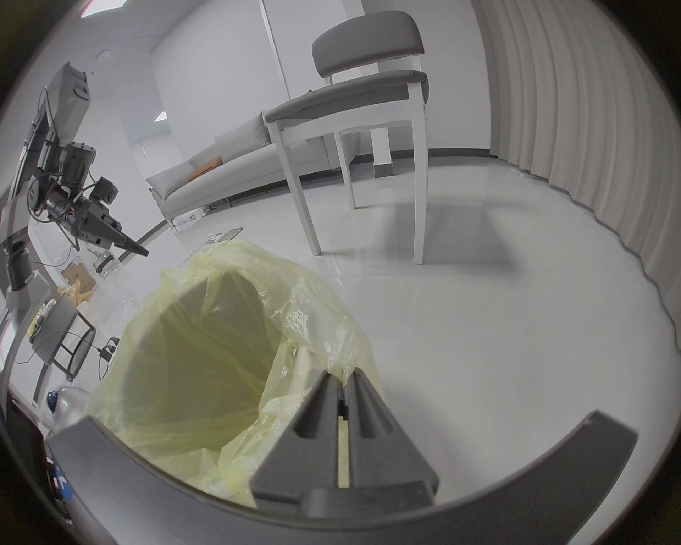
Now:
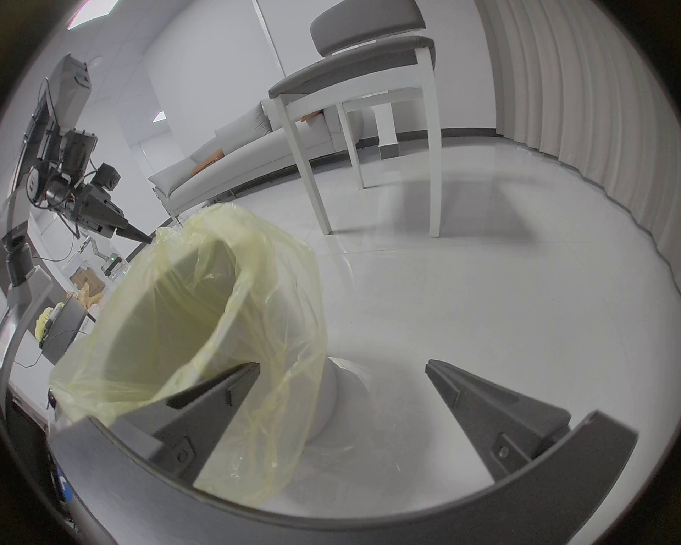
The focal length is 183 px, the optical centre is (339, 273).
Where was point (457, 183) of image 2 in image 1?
[446, 208]
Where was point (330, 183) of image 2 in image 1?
[324, 200]
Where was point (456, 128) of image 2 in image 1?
[451, 148]
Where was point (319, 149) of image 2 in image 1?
[314, 165]
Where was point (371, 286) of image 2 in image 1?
[355, 311]
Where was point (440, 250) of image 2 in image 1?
[423, 277]
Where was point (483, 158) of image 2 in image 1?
[474, 180]
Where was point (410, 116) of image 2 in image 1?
[406, 136]
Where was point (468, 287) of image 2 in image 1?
[446, 316]
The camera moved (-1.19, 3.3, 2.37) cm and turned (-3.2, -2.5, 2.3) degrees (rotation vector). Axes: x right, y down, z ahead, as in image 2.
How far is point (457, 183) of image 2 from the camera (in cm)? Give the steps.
Match in image 1: (446, 208)
Lens distortion: too large to triangulate
Depth by eye ≈ 63.3 cm
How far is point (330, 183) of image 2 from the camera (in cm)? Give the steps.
Match in image 1: (324, 200)
Lens distortion: small
Corrected for the turn = (324, 200) rotated by (3.2, 2.5, -2.3) degrees = (329, 189)
Disparity in y = 189 - 183 = 6 px, too small to triangulate
Depth by eye ≈ 101.1 cm
